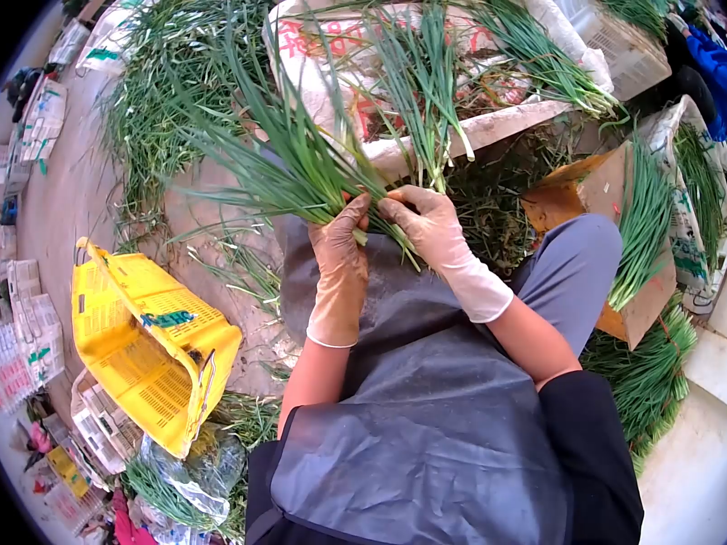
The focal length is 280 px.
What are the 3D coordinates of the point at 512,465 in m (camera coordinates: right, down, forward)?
(0.115, 0.156, 0.159)

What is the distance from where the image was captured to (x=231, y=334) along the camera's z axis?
0.835 m

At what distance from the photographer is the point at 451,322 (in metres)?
0.366

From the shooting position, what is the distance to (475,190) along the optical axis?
74.3cm

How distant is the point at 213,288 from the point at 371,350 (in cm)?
74.8

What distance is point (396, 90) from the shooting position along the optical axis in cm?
41.5

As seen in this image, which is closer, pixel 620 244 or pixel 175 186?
pixel 620 244

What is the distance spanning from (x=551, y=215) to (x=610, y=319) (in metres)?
0.344

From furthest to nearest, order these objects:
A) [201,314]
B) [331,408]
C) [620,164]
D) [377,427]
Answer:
[201,314] → [620,164] → [331,408] → [377,427]

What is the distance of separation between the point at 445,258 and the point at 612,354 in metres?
0.825

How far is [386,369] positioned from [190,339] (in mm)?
596

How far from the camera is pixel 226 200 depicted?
0.378 metres

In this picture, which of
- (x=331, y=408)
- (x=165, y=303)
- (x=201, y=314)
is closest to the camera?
(x=331, y=408)

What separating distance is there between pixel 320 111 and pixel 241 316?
738 mm

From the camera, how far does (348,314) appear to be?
0.340 m

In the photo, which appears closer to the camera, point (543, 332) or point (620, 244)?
point (543, 332)

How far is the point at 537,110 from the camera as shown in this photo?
0.383m

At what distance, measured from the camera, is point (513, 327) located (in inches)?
12.38

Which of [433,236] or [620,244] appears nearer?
[433,236]

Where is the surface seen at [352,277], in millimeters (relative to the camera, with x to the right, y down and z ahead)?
(-13, 6, 323)

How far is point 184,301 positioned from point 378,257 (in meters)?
0.707

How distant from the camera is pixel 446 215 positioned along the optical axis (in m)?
0.294

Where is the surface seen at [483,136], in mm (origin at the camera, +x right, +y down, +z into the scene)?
(205, -241, 416)
